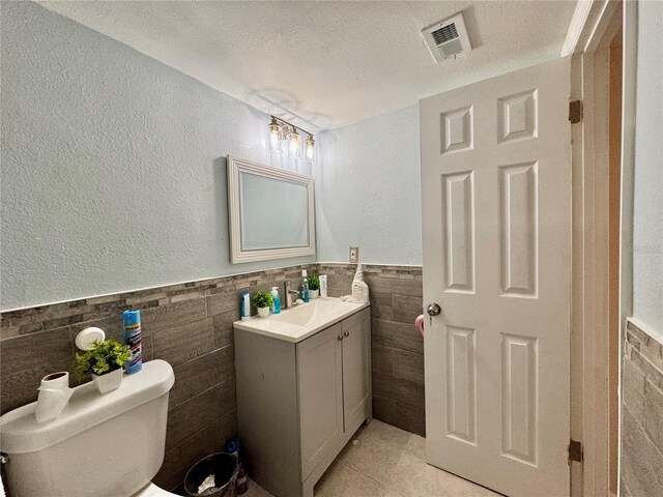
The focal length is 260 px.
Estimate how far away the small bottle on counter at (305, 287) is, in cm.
195.9
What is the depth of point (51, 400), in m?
0.784
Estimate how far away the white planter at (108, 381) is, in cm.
91.2
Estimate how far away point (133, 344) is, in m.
1.053
